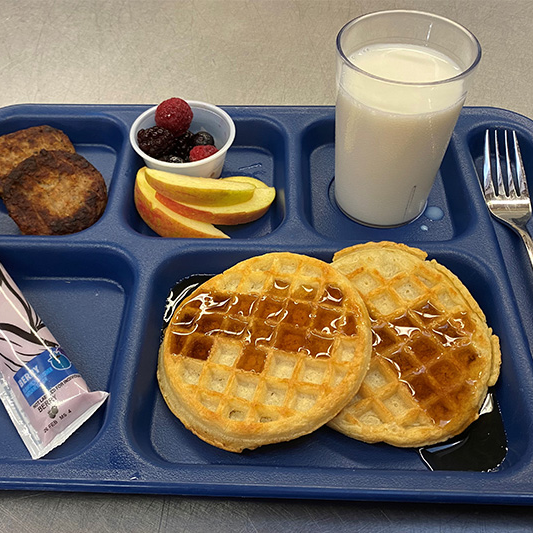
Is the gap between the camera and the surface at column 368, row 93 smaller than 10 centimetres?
no

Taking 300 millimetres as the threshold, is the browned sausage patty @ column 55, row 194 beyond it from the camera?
yes

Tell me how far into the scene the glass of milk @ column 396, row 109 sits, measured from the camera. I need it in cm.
35.1 centimetres

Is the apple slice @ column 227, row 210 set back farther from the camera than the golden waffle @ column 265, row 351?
yes

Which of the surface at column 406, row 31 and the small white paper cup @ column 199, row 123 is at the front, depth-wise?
the surface at column 406, row 31

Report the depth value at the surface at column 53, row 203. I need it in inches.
16.0 inches

